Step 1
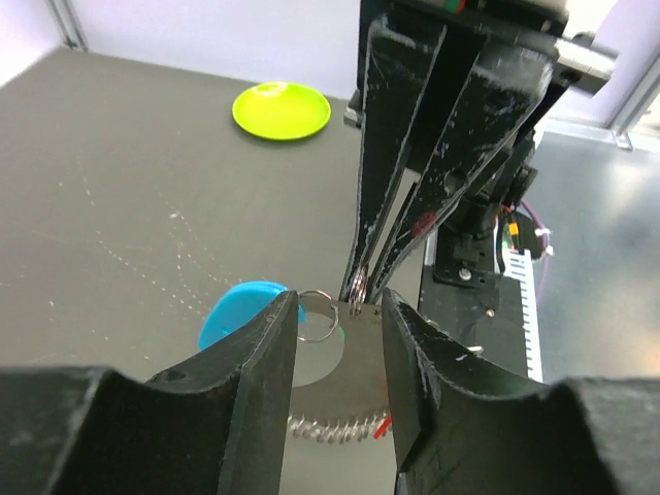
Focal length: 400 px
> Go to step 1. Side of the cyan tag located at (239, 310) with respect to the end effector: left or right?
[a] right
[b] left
b
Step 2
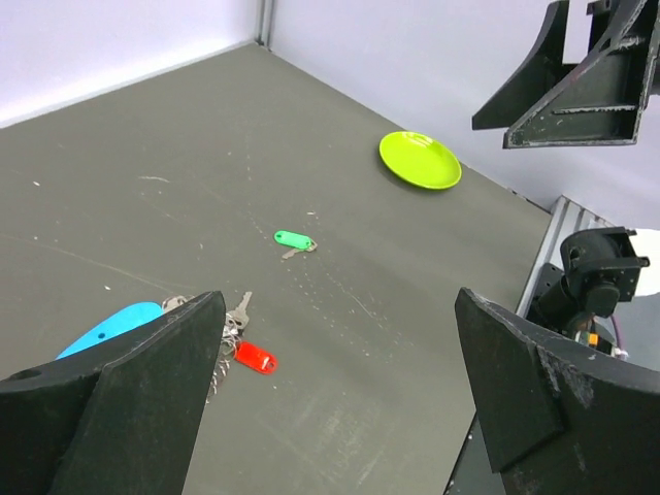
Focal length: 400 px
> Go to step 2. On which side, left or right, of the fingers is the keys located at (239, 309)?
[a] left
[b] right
a
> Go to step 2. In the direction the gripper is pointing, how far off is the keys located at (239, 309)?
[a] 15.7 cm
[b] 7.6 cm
a
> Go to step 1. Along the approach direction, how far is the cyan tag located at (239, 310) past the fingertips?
2.0 cm
